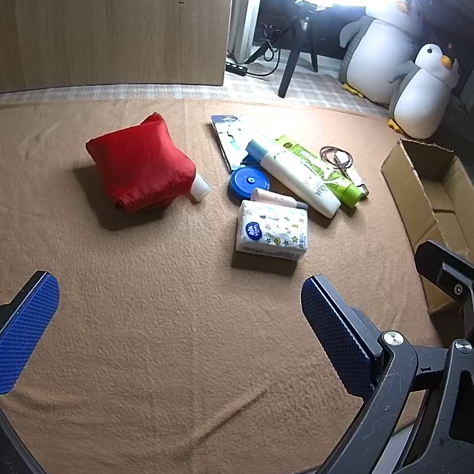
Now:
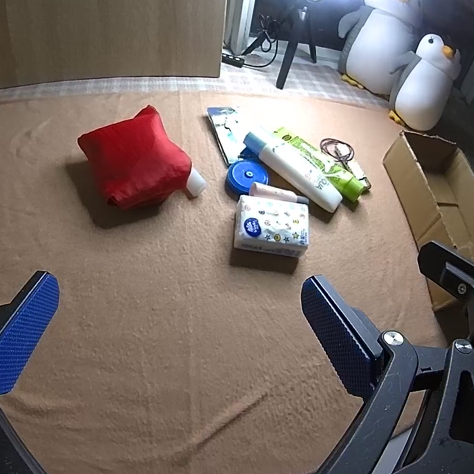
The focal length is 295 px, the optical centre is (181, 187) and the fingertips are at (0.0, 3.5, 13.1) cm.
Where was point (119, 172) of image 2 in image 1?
[126, 177]
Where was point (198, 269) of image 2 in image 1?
[201, 271]
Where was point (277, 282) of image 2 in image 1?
[277, 284]
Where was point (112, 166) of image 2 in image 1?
[119, 170]
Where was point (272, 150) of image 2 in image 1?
[273, 158]
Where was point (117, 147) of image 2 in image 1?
[124, 153]
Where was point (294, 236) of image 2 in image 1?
[293, 240]
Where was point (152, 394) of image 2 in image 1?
[156, 390]
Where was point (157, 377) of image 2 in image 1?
[162, 373]
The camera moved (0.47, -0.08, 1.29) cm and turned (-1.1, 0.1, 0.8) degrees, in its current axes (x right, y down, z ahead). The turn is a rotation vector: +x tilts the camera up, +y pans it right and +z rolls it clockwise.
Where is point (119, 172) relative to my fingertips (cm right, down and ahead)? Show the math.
In image 1: (126, 177)
Lens distortion: small
With the camera's turn undone = (126, 177) rotated by (1.1, -0.1, -0.8) degrees = (125, 172)
Parallax in x = 125 − 119 = 6 px, too small to triangulate
Depth ≈ 30.9 cm
Right of the camera = (x − centre x) × depth / focal length = (119 − 181) × 30.9 / 295 = -6.5 cm
Down from the camera = (y − centre y) × depth / focal length = (172 − 187) × 30.9 / 295 = -1.6 cm
From the fingertips = (right, down, depth) − fingertips = (-6.5, -1.6, 30.9) − (0.0, 3.5, 13.1) = (-6.5, -5.1, 17.8) cm
Between the fingers? no
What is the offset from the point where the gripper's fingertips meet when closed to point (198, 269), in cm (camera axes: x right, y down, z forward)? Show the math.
In image 1: (201, 271)
Lens distortion: small
With the camera's turn undone = (201, 271) rotated by (1.1, -0.1, -0.8) degrees = (202, 265)
Parallax in x = 202 − 198 = 4 px, too small to triangulate
Depth ≈ 28.2 cm
Right of the camera ≈ 1.7 cm
Down from the camera ≈ 8.0 cm
From the fingertips = (right, down, depth) − fingertips = (1.7, 8.0, 28.2) − (0.0, 3.5, 13.1) = (1.7, 4.5, 15.1) cm
Between the fingers? no
